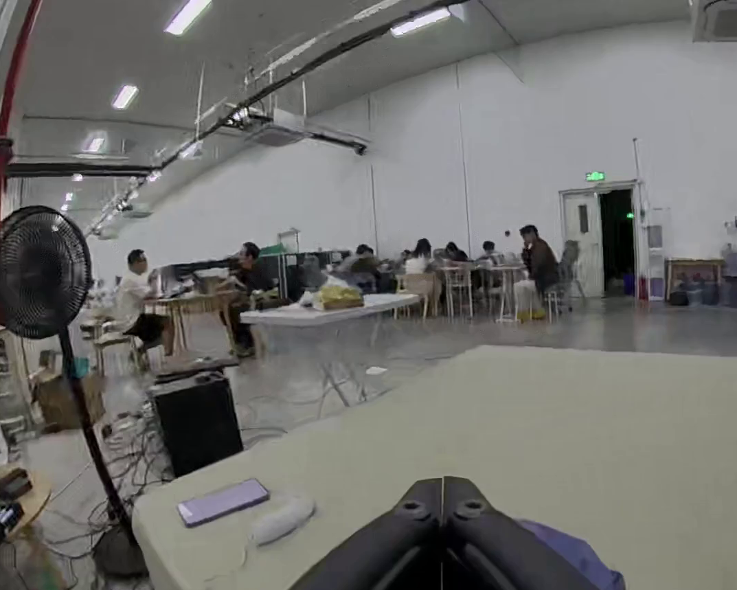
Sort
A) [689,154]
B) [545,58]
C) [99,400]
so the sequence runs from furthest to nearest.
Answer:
[545,58], [689,154], [99,400]

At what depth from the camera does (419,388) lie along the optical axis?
1.17 metres

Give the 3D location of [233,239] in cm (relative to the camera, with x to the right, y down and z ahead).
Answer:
(-381.8, -155.9, 1067.9)

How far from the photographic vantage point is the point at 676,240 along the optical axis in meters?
5.13

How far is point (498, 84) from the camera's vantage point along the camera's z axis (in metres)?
6.89

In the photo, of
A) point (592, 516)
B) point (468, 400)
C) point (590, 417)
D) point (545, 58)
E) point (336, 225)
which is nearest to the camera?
point (592, 516)

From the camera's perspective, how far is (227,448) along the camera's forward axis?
1676mm

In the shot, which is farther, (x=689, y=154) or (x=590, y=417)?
(x=689, y=154)

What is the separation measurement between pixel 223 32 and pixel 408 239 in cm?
573.0

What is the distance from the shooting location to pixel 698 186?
15.619 feet

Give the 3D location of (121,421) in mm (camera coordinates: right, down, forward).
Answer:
(-1675, 800, 2221)

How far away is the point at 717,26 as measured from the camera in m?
2.21

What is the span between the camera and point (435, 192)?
812.0cm

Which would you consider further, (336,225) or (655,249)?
(336,225)

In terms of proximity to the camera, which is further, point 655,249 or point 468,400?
point 655,249

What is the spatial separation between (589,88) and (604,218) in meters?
2.49

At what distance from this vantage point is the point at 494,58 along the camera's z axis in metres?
6.87

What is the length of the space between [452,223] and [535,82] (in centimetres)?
336.4

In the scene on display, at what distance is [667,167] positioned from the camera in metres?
5.08

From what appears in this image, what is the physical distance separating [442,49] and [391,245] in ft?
14.69

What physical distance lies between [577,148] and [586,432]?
22.895ft

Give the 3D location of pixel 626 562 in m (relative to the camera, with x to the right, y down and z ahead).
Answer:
(0.309, 0.340, 0.337)

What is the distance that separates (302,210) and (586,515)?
10984 mm
